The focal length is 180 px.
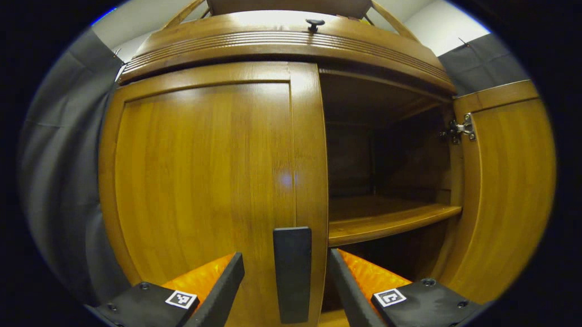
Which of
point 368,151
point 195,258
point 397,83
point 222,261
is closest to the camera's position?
point 222,261

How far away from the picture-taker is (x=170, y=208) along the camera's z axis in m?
0.148

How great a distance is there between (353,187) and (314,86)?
16.66 inches

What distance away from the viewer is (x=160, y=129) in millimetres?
150

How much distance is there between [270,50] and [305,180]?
17.2 cm

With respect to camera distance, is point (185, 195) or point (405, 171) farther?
point (405, 171)

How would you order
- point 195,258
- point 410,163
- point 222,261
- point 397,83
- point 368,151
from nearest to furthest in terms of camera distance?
point 222,261 → point 195,258 → point 397,83 → point 410,163 → point 368,151

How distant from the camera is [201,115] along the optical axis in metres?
0.158

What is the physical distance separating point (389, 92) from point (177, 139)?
29.3 cm

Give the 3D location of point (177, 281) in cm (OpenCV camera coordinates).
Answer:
(-7.2, 8.5, 7.3)

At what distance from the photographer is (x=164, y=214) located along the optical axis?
146 mm

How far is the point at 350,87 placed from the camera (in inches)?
8.90

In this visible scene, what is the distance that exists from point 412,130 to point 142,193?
1.639 ft

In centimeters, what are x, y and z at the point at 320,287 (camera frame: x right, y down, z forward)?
(3.5, 15.9, 15.7)

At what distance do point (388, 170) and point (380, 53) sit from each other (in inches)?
14.16

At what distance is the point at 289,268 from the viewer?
0.133 metres

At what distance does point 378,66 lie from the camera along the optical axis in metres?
0.188

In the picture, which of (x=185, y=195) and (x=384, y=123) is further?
(x=384, y=123)

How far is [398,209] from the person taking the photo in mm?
266

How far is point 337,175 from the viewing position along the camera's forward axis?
1.692 feet

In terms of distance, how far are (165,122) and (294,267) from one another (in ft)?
0.678

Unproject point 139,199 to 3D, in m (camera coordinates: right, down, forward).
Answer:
(-0.165, 0.042, 0.141)

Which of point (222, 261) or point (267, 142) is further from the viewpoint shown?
point (267, 142)
